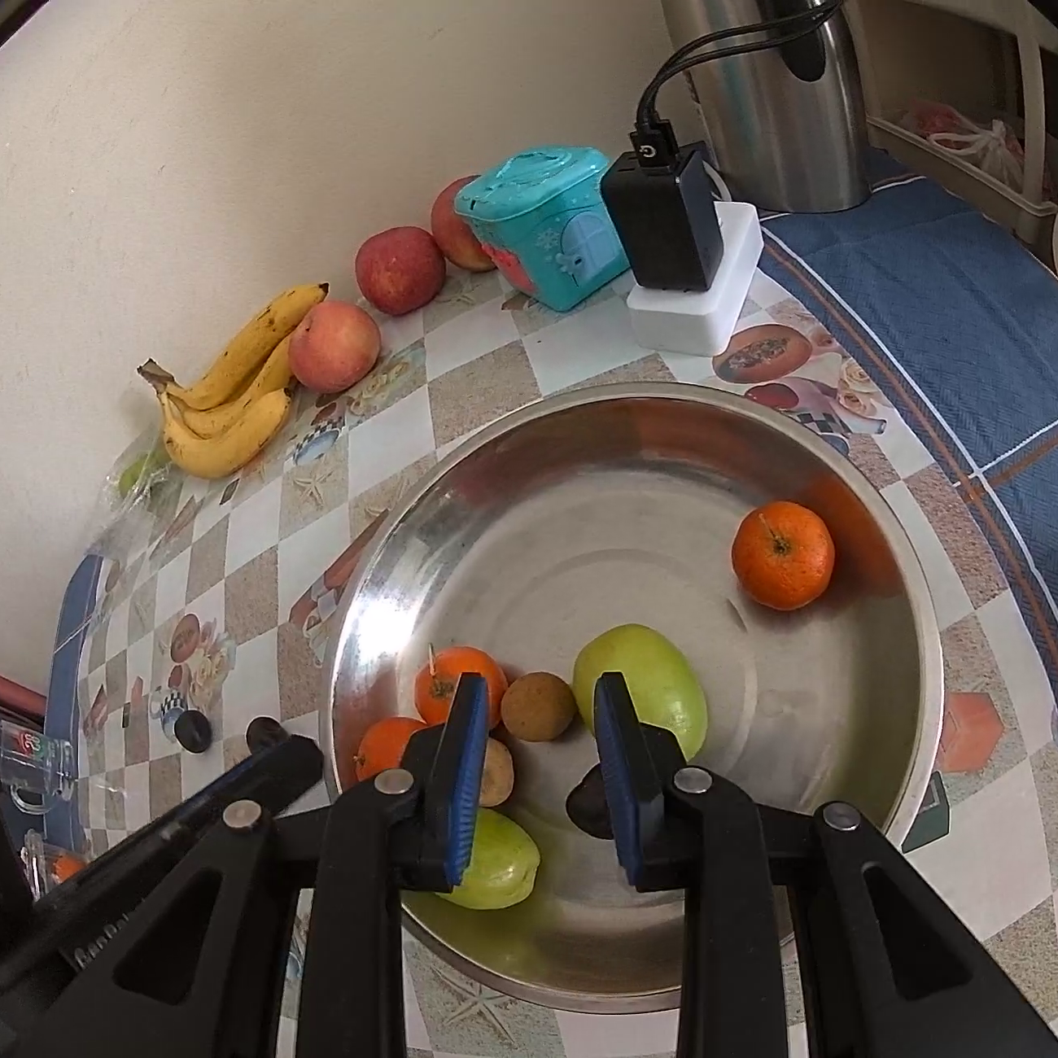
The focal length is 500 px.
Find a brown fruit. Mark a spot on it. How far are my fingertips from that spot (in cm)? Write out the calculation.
Where the fingertips would meet: at (540, 697), depth ~ 12.9 cm
Brown fruit: at (537, 706), depth ~ 17.0 cm
Ahead = object depth - fingertip depth = 17.0 - 12.9 = 4.1 cm
Right of the fingertips ~ -0.1 cm
Down from the fingertips ~ 1.5 cm
Total distance = sqrt(ahead**2 + right**2 + down**2) = sqrt(4.1**2 + (-0.1)**2 + 1.5**2) = 4.4 cm
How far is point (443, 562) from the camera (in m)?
0.229
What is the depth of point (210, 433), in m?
0.384
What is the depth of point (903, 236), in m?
0.201
